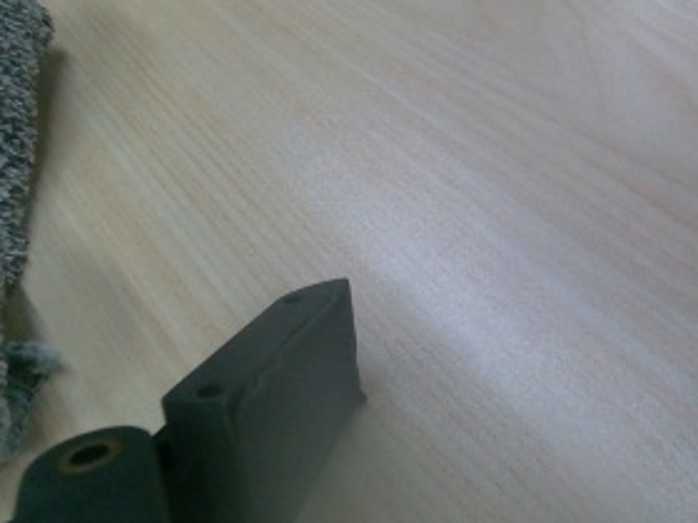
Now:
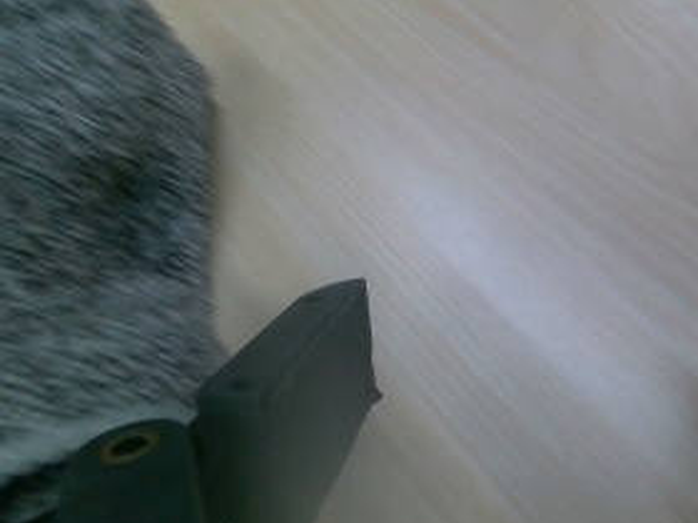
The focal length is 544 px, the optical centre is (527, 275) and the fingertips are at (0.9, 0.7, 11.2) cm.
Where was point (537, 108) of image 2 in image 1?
[422, 49]
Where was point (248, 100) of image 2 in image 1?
[102, 49]
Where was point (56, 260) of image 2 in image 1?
out of view
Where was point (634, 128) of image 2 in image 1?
[528, 66]
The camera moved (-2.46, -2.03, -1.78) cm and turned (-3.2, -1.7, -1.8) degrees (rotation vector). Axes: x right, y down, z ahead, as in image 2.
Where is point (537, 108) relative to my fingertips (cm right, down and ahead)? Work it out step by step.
In image 1: (422, 49)
Lens distortion: small
With the camera's turn undone = (422, 49) rotated by (3.2, 1.7, 1.8) degrees = (444, 11)
Parallax in y = 11 - 108 = -97 px
Pixels from centre = 11 - 275 = -264 px
Depth = (focal length × move down - pixels from centre × move ahead) / parallax = (544 × (-2.03) - (-264) × (-1.78)) / (-97) = (-1104.32 - 469.92) / (-97) = -1574.24 / (-97) = 16.2 cm
Right of the camera = (x - centre x) × depth / focal length = (537 - 527) × 16.2 / 544 = 0.3 cm
Down from the camera = (y - centre y) × depth / focal length = (108 - 275) × 16.2 / 544 = -5.0 cm
From the fingertips = (right, down, depth) - fingertips = (0.3, -5.0, 16.2) - (0.9, 0.7, 11.2) = (-0.6, -5.7, 5.0) cm
Would closing now pinch that exact spot? no
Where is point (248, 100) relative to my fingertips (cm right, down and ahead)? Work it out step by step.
In image 1: (102, 49)
Lens distortion: small
With the camera's turn undone = (102, 49) rotated by (3.2, 1.7, 1.8) degrees = (125, 5)
Parallax in x = 125 - 248 = -123 px
Pixels from centre = 125 - 527 = -402 px
Depth = (focal length × move right - pixels from centre × move ahead) / parallax = (544 × (-2.46) - (-402) × (-1.78)) / (-123) = (-1338.24 - 715.56) / (-123) = -2053.8 / (-123) = 16.7 cm
Right of the camera = (x - centre x) × depth / focal length = (248 - 527) × 16.7 / 544 = -8.6 cm
Down from the camera = (y - centre y) × depth / focal length = (100 - 275) × 16.7 / 544 = -5.4 cm
From the fingertips = (right, down, depth) - fingertips = (-8.6, -5.4, 16.7) - (0.9, 0.7, 11.2) = (-9.5, -6.1, 5.5) cm
Would closing now pinch that exact spot? no
